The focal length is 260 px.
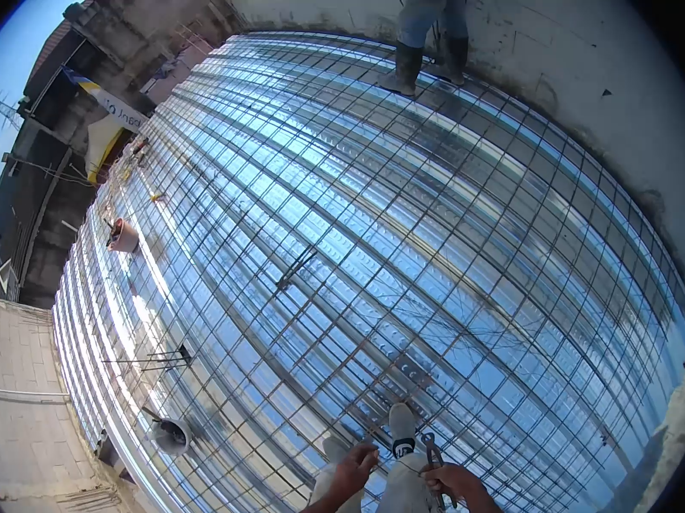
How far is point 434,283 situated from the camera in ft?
3.52

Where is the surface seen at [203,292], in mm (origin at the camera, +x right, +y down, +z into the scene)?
(-771, 196, 1306)

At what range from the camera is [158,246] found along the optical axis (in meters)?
1.51

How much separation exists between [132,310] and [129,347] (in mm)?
290

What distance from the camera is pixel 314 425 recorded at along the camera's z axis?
990 mm

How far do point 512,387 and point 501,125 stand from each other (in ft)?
4.38

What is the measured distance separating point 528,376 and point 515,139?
119.0 cm

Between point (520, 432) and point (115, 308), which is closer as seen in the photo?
point (520, 432)

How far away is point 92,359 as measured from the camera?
4.956ft

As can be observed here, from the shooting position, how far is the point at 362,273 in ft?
3.71

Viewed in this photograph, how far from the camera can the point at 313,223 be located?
1224mm

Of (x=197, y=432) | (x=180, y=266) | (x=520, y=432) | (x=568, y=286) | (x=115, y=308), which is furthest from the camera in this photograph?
(x=115, y=308)

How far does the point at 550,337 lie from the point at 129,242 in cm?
259.7

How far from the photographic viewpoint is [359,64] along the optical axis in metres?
1.50

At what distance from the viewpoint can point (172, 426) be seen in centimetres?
100.6

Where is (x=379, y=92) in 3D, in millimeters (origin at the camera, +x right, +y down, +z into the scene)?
(243, -1017, 1389)

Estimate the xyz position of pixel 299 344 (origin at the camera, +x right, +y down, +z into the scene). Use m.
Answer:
(-0.195, 0.403, 1.138)

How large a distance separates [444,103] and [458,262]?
953 millimetres

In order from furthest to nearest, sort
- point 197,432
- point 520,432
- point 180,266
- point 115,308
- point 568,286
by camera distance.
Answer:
point 115,308, point 180,266, point 197,432, point 568,286, point 520,432

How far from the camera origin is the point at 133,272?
157.3 centimetres

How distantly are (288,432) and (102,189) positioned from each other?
328.8cm

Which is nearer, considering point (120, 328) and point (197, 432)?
point (197, 432)
